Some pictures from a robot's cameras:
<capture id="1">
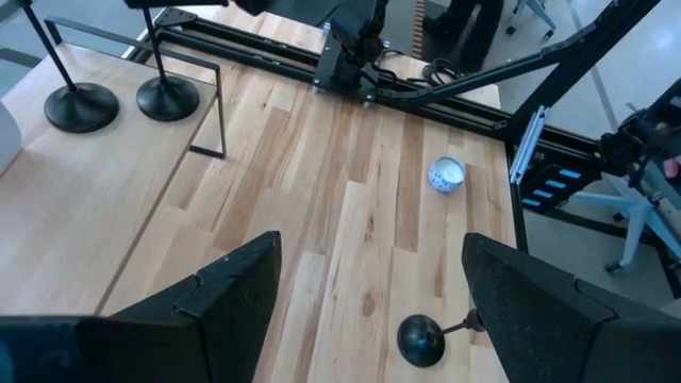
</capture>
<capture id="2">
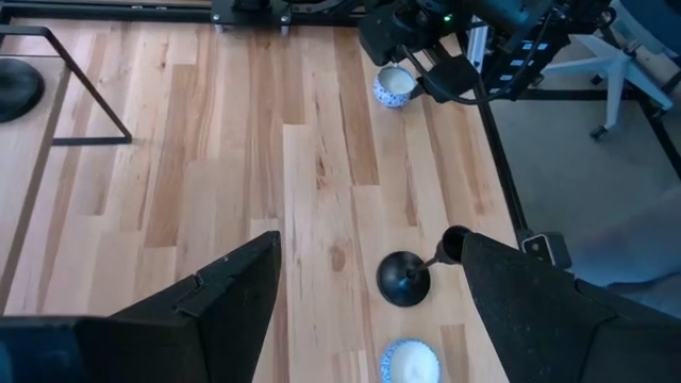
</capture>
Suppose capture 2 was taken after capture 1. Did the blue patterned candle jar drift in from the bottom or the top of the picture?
The bottom
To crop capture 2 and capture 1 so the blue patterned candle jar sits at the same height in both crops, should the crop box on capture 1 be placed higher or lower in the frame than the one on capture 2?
Lower
